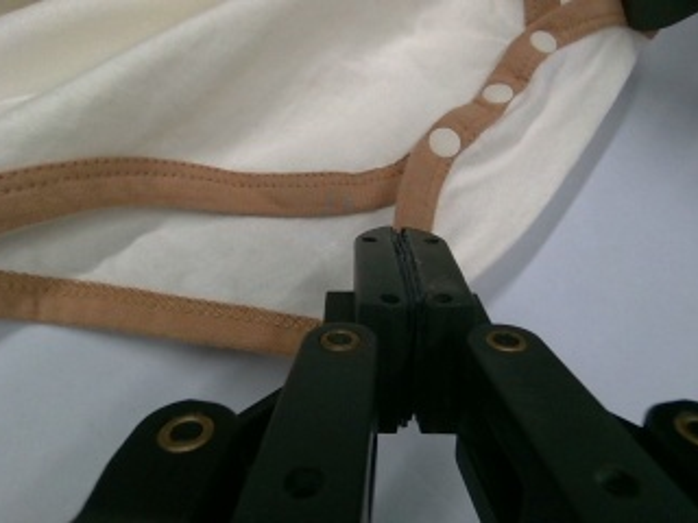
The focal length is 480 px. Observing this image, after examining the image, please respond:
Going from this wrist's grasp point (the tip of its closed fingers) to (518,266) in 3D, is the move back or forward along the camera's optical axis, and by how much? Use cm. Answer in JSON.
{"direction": "forward", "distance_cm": 2.0}

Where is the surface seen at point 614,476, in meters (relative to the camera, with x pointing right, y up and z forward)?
(0.028, -0.023, 0.049)

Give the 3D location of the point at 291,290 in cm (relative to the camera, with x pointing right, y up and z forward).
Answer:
(-1.3, -0.7, 10.7)

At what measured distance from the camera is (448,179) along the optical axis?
0.13 meters

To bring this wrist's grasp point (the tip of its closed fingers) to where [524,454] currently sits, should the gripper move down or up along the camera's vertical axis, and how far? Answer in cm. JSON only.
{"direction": "down", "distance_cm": 2.1}

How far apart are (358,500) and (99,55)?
13.3 centimetres

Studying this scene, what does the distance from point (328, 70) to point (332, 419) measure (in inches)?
4.64

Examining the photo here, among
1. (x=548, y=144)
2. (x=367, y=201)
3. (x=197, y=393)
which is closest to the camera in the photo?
(x=197, y=393)

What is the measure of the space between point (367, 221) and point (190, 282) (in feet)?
0.15

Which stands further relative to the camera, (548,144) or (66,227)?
(548,144)

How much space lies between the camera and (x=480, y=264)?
0.12 metres

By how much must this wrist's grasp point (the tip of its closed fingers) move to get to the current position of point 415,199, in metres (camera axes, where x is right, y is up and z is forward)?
(0.003, 0.018, 0.009)

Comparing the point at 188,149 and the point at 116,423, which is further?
the point at 188,149

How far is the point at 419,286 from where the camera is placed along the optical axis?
85 mm

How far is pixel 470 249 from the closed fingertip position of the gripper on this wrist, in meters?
0.02

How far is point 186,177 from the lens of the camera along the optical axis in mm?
113

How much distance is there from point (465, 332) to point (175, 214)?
0.07 m

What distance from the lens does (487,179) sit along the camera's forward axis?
13.1 cm

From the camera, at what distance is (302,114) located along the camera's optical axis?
13.6cm

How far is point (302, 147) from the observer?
129mm

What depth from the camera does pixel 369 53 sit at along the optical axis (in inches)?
6.02

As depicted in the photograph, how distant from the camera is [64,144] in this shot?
0.11 m

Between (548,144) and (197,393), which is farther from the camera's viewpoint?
(548,144)

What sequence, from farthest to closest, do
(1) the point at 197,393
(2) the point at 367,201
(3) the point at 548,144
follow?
(3) the point at 548,144 > (2) the point at 367,201 > (1) the point at 197,393

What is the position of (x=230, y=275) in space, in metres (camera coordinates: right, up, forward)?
(-0.026, -0.003, 0.106)

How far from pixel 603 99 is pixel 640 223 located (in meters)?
0.05

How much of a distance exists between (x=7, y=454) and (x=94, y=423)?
1.8cm
